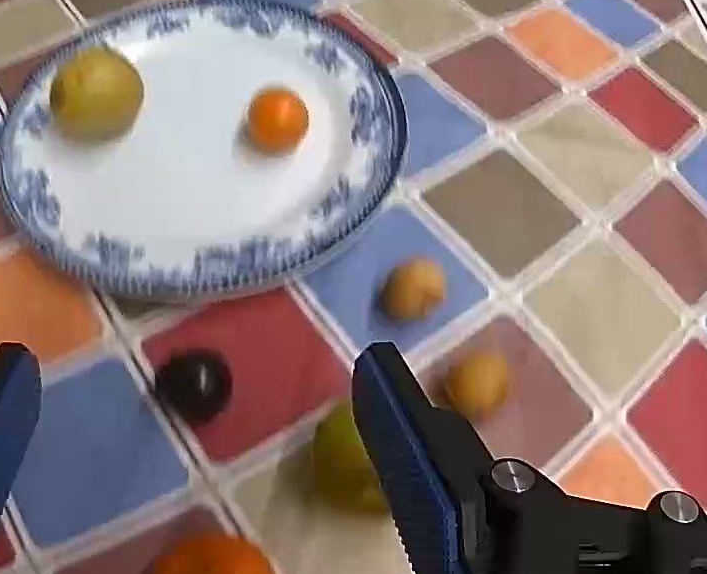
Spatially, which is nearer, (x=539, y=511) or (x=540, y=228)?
(x=539, y=511)

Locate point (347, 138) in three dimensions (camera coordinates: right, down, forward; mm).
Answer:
(-2, -76, 315)

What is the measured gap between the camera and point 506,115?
0.347 metres

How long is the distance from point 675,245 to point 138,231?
285mm

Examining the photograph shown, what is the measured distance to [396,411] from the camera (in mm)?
101

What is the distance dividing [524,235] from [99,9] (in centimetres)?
31.7

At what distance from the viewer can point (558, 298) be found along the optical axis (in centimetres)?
28.7

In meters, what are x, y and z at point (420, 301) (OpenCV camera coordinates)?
(0.028, 0.006, 0.257)

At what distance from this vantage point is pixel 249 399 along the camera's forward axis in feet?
0.809

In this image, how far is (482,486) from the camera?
0.085 m

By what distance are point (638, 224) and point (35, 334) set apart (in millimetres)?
311

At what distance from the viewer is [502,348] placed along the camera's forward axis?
27.1cm

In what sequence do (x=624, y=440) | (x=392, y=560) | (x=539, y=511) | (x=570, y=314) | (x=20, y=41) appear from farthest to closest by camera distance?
(x=20, y=41) → (x=570, y=314) → (x=624, y=440) → (x=392, y=560) → (x=539, y=511)

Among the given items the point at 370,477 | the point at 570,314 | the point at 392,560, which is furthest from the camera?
the point at 570,314

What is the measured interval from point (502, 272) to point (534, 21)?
220 mm

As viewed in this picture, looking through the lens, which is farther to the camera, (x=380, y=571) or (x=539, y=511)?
(x=380, y=571)

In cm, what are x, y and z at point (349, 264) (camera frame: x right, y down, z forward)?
(-0.2, -1.0, 28.5)

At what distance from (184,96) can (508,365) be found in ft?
0.737

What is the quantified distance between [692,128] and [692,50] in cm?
10.1

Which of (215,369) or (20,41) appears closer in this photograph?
(215,369)

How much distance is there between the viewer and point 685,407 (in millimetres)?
264

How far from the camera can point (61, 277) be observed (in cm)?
26.3

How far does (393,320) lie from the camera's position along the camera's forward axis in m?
0.272
